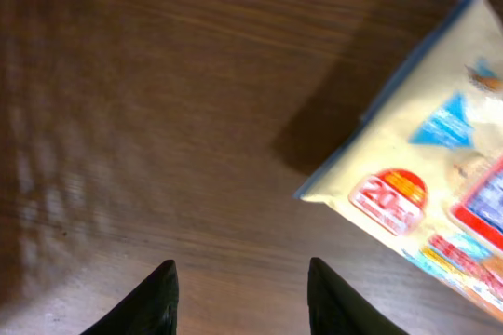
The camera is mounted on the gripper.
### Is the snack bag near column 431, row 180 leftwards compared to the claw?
no

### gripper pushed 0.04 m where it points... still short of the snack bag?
yes

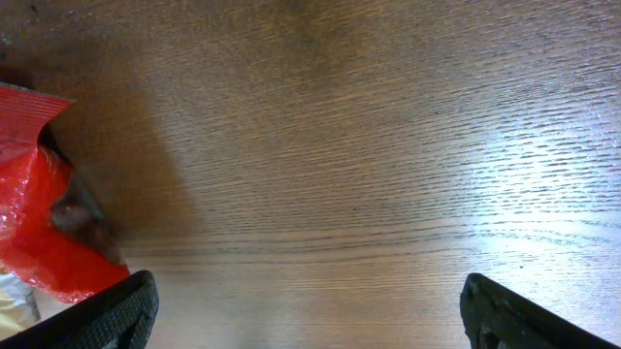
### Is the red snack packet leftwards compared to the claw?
yes

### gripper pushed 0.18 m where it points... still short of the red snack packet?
no

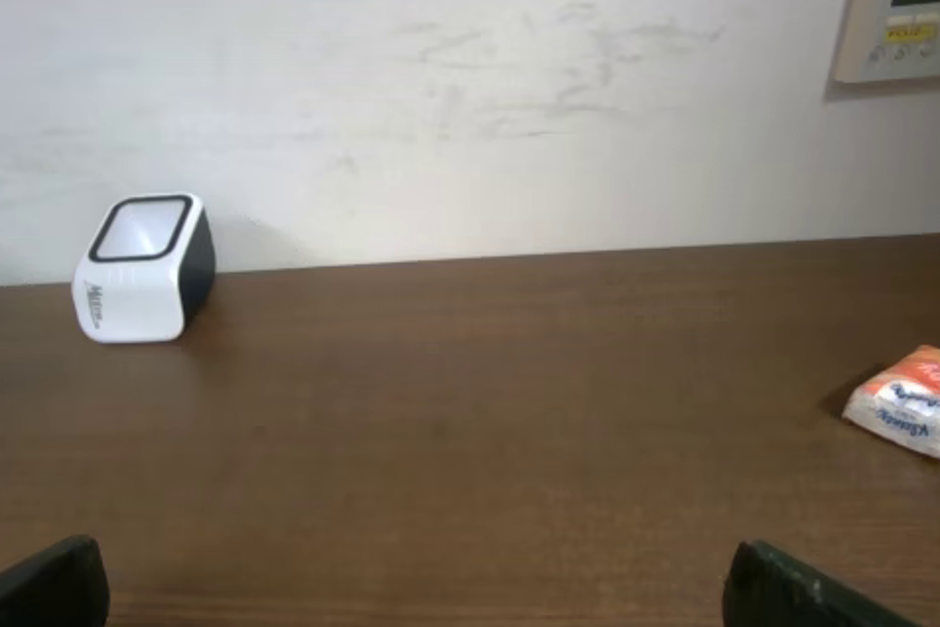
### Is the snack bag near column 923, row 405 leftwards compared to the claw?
no

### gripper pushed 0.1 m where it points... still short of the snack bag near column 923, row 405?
yes

